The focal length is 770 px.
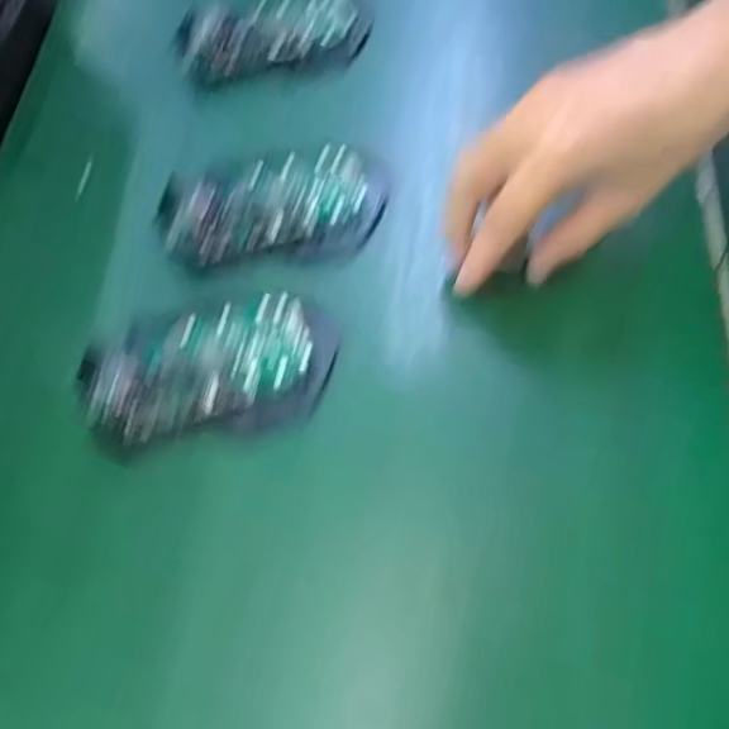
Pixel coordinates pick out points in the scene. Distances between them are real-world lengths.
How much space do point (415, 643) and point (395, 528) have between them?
80 millimetres

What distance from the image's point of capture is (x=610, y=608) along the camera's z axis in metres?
0.512

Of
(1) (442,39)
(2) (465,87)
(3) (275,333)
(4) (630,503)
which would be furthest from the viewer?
(2) (465,87)

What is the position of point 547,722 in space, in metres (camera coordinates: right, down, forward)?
(0.121, 0.237, 0.508)

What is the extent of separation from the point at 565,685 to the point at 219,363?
33.2 centimetres

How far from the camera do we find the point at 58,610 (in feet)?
1.691

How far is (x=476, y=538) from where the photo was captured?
1.736 ft

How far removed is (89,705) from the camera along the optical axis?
0.498m

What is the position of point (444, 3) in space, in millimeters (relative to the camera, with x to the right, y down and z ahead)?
(91, -408, 866)

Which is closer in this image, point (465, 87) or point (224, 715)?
point (224, 715)

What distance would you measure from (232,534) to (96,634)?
0.110 metres

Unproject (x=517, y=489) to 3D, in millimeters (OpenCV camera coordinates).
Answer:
(103, 84, 518)

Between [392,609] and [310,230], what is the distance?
281 millimetres

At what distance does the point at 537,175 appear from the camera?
0.315 m

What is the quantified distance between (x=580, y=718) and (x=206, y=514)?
286mm

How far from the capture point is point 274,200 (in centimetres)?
40.0

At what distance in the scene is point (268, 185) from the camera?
15.96 inches

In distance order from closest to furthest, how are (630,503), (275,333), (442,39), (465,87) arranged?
(275,333) → (630,503) → (442,39) → (465,87)

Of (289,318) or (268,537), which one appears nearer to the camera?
(289,318)

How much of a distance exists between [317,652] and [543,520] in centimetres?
18.1

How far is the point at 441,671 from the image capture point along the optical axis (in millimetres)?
525

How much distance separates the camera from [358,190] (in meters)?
0.404

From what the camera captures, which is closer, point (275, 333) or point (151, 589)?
point (275, 333)
